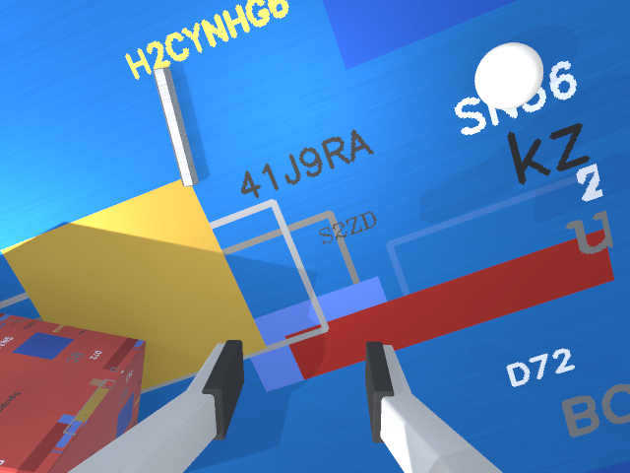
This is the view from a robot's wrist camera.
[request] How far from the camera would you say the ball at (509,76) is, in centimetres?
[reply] 18.5cm
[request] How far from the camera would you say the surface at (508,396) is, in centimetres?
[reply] 26.0cm
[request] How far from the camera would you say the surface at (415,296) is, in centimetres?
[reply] 24.3cm
